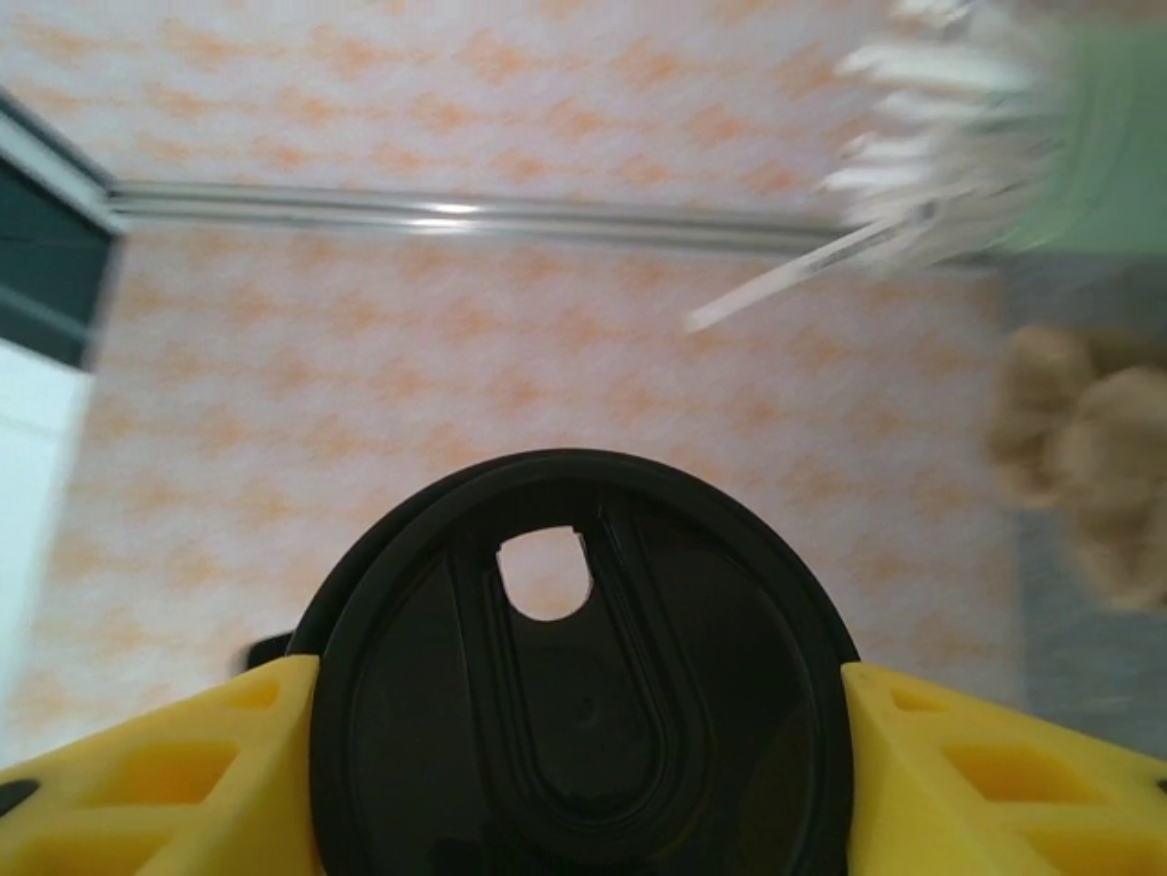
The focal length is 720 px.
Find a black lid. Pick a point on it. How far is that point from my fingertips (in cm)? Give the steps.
Where the fingertips would meet: at (593, 700), depth: about 9.3 cm
Black lid: at (659, 730), depth: about 9.4 cm
Ahead = object depth - fingertip depth = 9.4 - 9.3 = 0.1 cm
Right of the fingertips: about 0.9 cm
Down from the fingertips: about 0.4 cm
Straight-line distance = sqrt(ahead^2 + right^2 + down^2) = sqrt(0.1^2 + 0.9^2 + 0.4^2) = 1.0 cm
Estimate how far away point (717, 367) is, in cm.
73.8
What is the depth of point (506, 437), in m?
0.731
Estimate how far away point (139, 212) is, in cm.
80.2
